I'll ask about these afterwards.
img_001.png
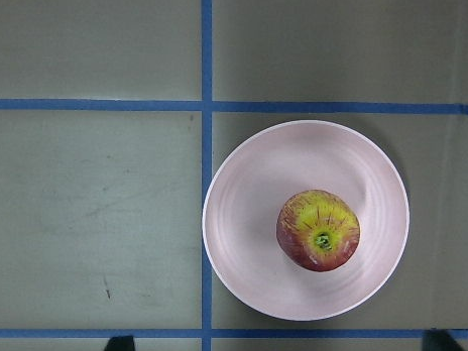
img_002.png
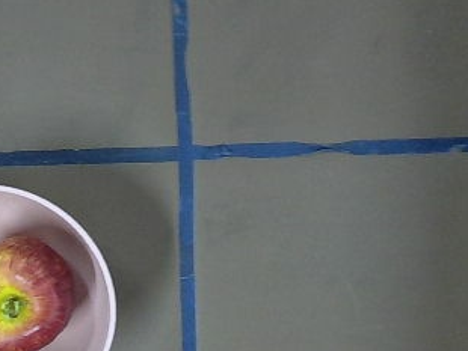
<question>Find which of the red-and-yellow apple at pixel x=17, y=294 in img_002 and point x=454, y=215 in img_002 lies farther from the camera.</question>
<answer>Point x=454, y=215 in img_002.</answer>
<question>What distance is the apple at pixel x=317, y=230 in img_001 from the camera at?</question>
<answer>0.397 m.</answer>
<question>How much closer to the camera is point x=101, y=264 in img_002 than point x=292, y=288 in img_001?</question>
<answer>0.082 m.</answer>
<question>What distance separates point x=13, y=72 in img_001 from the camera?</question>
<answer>0.444 m.</answer>
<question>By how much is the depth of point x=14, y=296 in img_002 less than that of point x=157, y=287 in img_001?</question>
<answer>0.086 m.</answer>
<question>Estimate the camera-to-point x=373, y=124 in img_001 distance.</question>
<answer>0.455 m.</answer>
